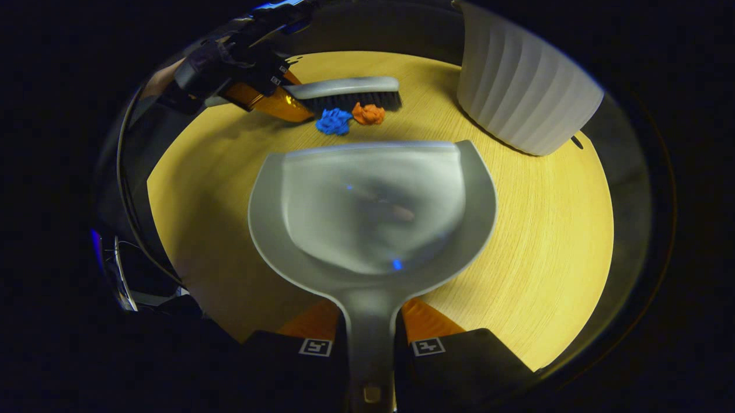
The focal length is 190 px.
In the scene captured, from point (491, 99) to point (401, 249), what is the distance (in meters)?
0.21

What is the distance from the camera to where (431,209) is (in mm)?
153

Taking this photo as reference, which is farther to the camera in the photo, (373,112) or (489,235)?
(373,112)

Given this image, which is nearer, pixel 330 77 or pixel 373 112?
pixel 373 112

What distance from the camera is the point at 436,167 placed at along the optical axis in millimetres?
161

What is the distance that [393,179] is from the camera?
0.536 ft

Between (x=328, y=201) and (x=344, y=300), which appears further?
(x=328, y=201)

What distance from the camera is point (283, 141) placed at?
208 mm

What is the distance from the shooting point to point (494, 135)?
6.89 inches

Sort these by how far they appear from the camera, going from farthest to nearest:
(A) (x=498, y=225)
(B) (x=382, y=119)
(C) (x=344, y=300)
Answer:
(B) (x=382, y=119) > (A) (x=498, y=225) > (C) (x=344, y=300)

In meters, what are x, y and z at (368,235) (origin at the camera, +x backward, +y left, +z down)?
(-0.152, 0.000, 0.028)

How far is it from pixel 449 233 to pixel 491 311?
9.5 centimetres

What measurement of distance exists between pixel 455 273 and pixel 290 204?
0.15 metres

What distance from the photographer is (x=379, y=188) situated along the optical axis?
163 millimetres

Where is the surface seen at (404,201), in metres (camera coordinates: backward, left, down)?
(-0.158, -0.032, -0.005)

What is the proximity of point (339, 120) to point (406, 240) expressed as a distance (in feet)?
0.54

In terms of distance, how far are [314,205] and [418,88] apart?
0.834 feet

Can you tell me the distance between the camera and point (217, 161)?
0.705 ft

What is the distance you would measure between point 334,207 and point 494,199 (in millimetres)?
133

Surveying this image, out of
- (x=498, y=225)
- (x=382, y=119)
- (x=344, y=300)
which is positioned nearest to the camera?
(x=344, y=300)

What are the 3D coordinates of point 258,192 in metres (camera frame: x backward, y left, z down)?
(-0.146, 0.097, -0.015)

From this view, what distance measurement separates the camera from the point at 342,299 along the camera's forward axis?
0.354 feet

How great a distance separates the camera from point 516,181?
0.518ft
